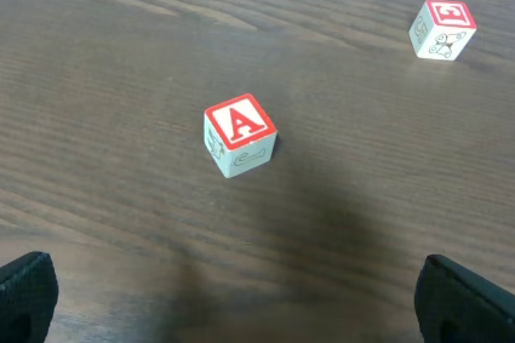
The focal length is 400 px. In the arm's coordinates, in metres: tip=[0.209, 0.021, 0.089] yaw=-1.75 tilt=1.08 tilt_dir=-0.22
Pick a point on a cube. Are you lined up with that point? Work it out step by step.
Cube: pixel (239, 136)
Going straight down, the gripper lands at: (214, 339)
Gap right in the image ≈ 0.008 m
Gap up in the image ≈ 0.091 m
Image right, in the arm's axes = (cos(yaw), sin(yaw)) = (cos(-1.75), sin(-1.75)) = (-0.178, -0.984)
Image up, in the arm's axes = (-sin(yaw), cos(yaw)) = (0.984, -0.178)
Move = gap right × image right + gap up × image up = 0.008 × (-0.178, -0.984) + 0.091 × (0.984, -0.178) = (0.088, -0.024) m
Target = tip + move = (0.209, 0.021) + (0.088, -0.024) = (0.297, -0.003) m
Length of the move = √(0.088² + (-0.024)²) = 0.091 m
Lined up (within 0.02 m)? 0.091 ≥ 0.02, so no
